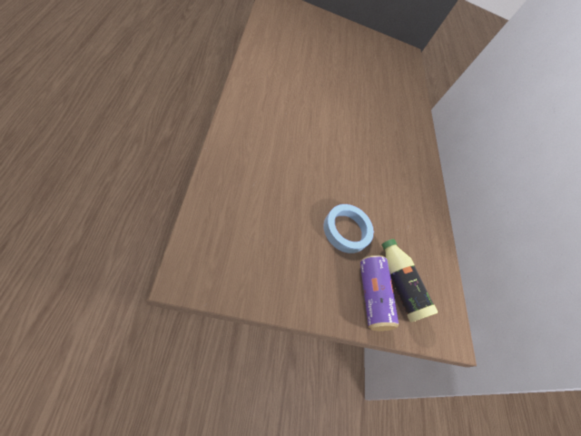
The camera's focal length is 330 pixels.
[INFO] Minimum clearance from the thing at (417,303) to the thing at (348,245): 23 mm
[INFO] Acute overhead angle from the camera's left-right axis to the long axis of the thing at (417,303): 71°
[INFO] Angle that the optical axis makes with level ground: 55°
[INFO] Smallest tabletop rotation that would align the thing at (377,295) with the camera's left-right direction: 89°
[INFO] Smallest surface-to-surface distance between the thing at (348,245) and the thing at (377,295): 23 mm
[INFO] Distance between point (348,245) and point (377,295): 114 mm
